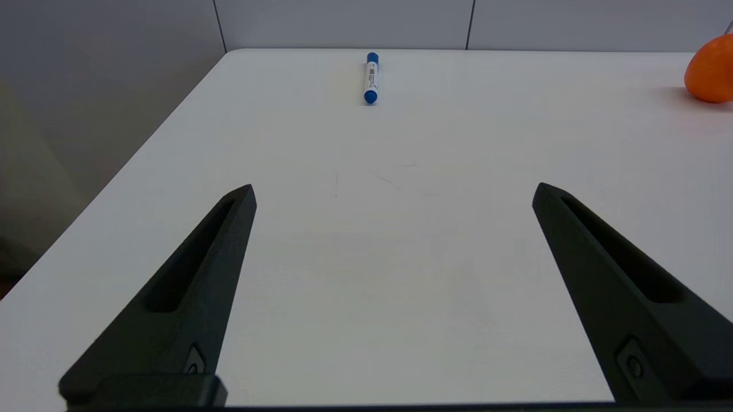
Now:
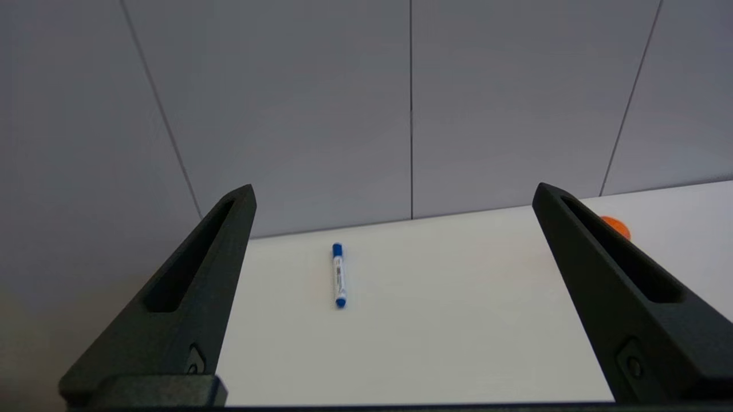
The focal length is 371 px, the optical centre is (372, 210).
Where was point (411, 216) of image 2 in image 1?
[466, 46]
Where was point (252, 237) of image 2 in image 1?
[273, 45]
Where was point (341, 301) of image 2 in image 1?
[372, 93]
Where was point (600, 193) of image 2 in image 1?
hidden
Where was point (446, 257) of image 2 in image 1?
[506, 80]
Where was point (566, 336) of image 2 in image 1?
[662, 156]
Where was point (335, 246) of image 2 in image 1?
[371, 55]
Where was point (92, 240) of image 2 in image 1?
[90, 16]
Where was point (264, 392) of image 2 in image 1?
[263, 158]
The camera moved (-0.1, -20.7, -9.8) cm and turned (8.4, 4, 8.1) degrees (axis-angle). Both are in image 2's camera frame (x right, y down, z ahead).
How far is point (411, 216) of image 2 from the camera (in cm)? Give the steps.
Match in image 1: (466, 46)
Lens distortion: small
With the camera's turn undone = (466, 46) rotated by (-8.4, -4, -8.1) degrees = (416, 100)
Shift in y = 100 − 216 = -116 px
Pixels from centre = 100 − 210 = -110 px
Depth = (focal length × move down − pixels from centre × move ahead) ÷ shift = (371 × (-20.7) − (-110) × (-9.8)) ÷ (-116) = (-7679.7 − 1078) ÷ (-116) = -8757.7 ÷ (-116) = 75.5 cm
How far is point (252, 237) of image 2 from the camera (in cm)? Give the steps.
Match in image 1: (273, 45)
Lens distortion: small
With the camera's turn undone = (273, 45) rotated by (-8.4, -4, -8.1) degrees = (232, 120)
Shift in y = 120 − 237 = -117 px
Pixels from centre = 120 − 210 = -90 px
Depth = (focal length × move down − pixels from centre × move ahead) ÷ shift = (371 × (-20.7) − (-90) × (-9.8)) ÷ (-117) = (-7679.7 − 882) ÷ (-117) = -8561.7 ÷ (-117) = 73.2 cm
